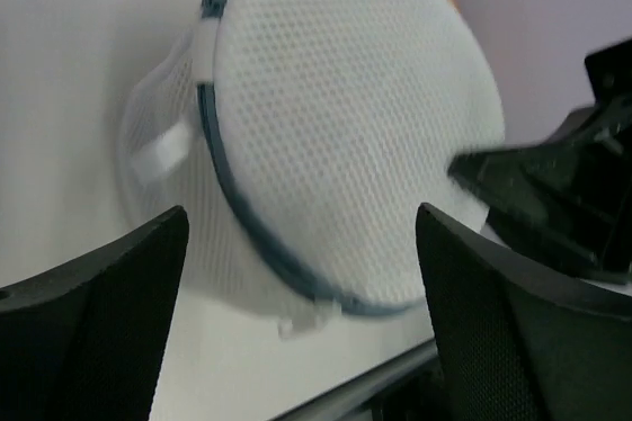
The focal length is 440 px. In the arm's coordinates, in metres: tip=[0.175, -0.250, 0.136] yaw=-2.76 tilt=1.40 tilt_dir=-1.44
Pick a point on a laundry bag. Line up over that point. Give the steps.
Laundry bag: pixel (322, 90)
Where the gripper would land: (278, 218)
Offset right in the image ≈ 0.009 m
Offset up in the image ≈ 0.051 m
Image right, in the arm's axes = (cos(yaw), sin(yaw)) = (cos(-2.76), sin(-2.76)) = (-0.928, -0.372)
Image up, in the arm's axes = (-sin(yaw), cos(yaw)) = (0.372, -0.928)
Move = offset right × image right + offset up × image up = 0.009 × (-0.928, -0.372) + 0.051 × (0.372, -0.928) = (0.011, -0.051) m
New position = tip + move = (0.175, -0.250) + (0.011, -0.051) = (0.186, -0.301) m
Distance to move = √(0.011² + (-0.051)²) = 0.052 m
Lined up already (within 0.02 m)? 0.052 ≥ 0.02, so no
